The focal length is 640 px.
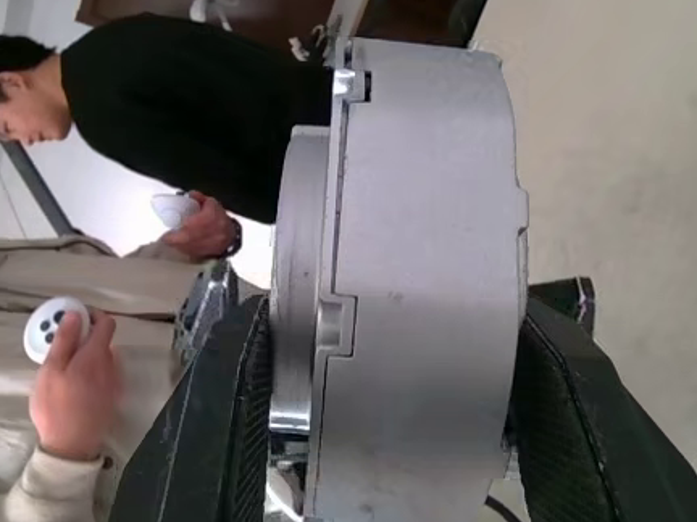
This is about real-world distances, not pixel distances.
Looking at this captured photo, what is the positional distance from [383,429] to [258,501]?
0.02m

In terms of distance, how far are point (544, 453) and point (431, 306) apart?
0.86 inches

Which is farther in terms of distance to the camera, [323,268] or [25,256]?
[25,256]

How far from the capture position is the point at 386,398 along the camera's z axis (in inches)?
3.32

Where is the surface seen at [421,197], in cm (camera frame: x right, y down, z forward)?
(1.0, -0.8, 8.4)

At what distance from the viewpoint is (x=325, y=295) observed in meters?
0.08

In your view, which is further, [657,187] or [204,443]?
[657,187]

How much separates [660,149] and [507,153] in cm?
24.4

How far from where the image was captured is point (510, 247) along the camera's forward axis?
81mm

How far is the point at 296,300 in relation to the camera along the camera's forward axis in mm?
87

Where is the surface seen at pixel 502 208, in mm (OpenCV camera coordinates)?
(20, -7, 83)

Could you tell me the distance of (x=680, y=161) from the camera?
278 mm

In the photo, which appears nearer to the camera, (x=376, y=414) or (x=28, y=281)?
(x=376, y=414)

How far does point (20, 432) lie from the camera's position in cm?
59.2

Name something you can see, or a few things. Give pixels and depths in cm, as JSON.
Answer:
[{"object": "white controller", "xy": [57, 319], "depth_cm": 54.4}]

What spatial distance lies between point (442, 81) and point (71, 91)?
3.689 feet

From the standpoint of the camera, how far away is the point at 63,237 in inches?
32.63

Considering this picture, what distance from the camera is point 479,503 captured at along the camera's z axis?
91 mm
